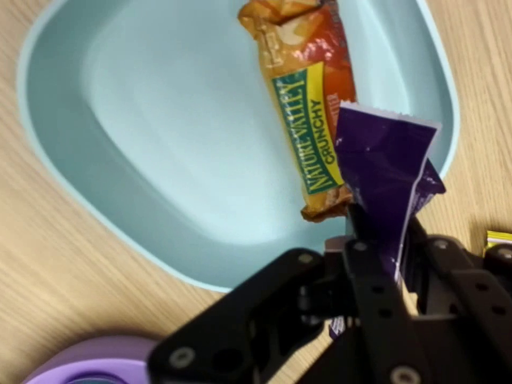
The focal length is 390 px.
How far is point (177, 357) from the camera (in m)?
0.083
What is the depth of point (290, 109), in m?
0.180
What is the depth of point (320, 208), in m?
0.217
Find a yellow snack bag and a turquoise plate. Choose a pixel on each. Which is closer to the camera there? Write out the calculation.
Yellow snack bag: pixel (294, 27), depth ≈ 16.6 cm
Turquoise plate: pixel (149, 115), depth ≈ 20.2 cm
Comparison: 16.6 < 20.2
Closer: yellow snack bag
